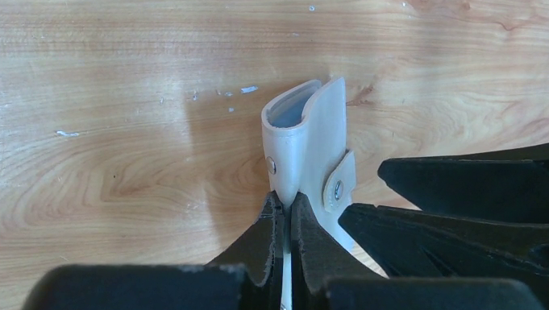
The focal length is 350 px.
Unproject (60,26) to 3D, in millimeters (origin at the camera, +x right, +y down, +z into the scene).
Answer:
(-78, -47, 130)

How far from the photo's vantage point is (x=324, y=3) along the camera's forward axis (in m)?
0.182

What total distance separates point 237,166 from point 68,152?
0.238 ft

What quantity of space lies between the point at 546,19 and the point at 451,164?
9.68 inches

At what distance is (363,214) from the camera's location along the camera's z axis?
0.146 m

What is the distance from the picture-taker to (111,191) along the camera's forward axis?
15.0 centimetres

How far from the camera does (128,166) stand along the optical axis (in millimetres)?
151

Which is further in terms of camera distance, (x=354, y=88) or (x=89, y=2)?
(x=354, y=88)

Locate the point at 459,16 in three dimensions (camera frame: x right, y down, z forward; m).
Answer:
(0.129, -0.097, 0.237)

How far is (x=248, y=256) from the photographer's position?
3.22 inches

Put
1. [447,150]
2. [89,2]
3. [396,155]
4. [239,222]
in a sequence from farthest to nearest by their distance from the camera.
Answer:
[447,150] > [396,155] > [239,222] > [89,2]

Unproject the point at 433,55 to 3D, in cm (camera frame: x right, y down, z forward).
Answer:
(10.8, -6.7, 23.1)

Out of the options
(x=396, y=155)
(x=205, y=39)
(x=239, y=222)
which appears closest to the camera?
(x=205, y=39)

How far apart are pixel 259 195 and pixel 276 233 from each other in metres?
0.087

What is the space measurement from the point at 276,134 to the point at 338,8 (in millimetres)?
104

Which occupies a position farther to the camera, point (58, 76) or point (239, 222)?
point (239, 222)

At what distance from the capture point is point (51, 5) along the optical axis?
0.417ft

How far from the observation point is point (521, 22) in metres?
0.277

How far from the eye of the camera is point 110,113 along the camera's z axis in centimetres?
14.4

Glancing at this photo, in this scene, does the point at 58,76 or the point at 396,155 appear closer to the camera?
the point at 58,76

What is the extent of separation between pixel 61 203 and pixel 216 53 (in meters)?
0.090

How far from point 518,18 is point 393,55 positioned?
0.482 ft

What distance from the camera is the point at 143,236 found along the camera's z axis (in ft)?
0.527
